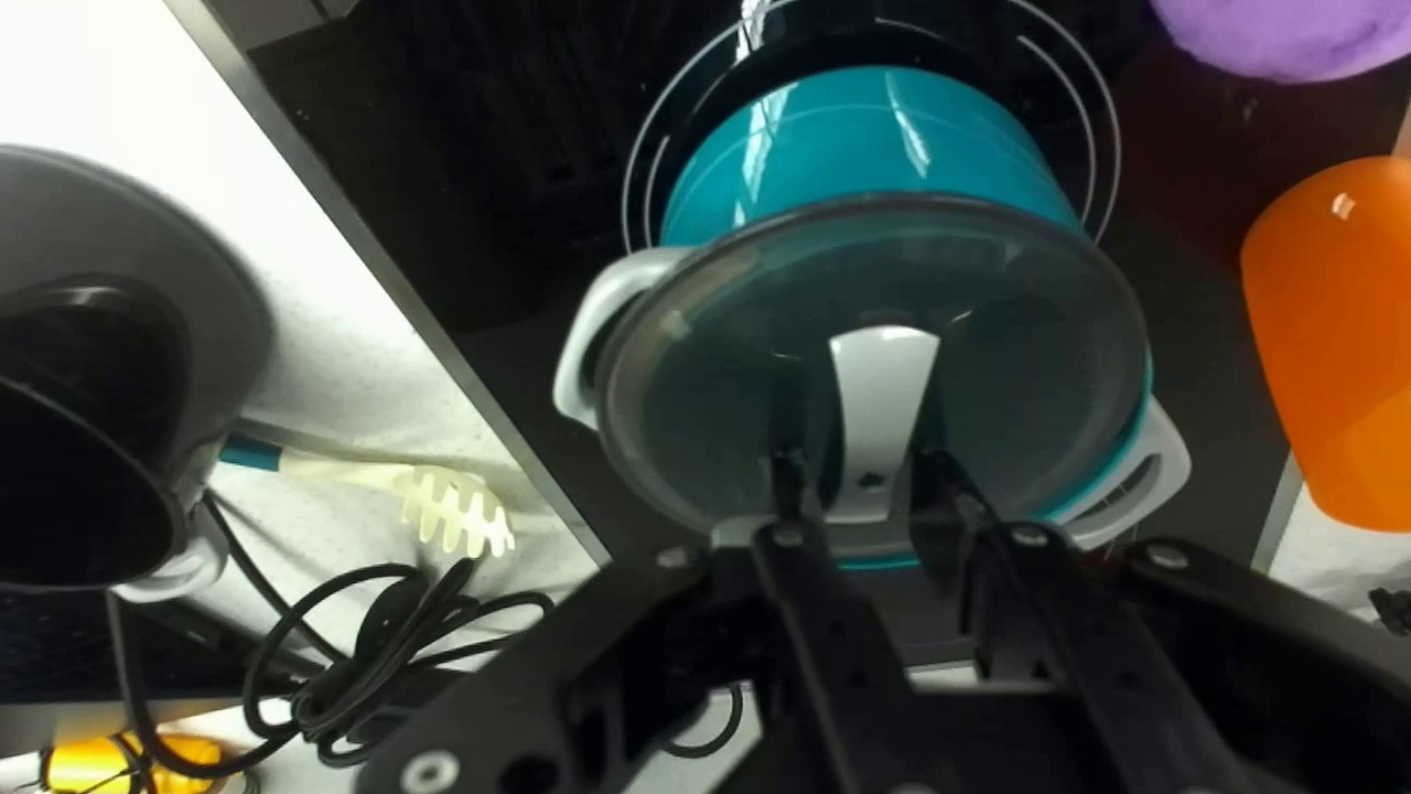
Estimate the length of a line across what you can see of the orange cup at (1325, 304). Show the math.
Physical span ≈ 9.6 cm
Opposite edges: (1325, 169), (1325, 514)
Span in the image = 514 - 169 = 345 px
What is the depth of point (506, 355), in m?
0.288
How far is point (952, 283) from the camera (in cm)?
13.5
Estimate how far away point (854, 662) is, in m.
0.091
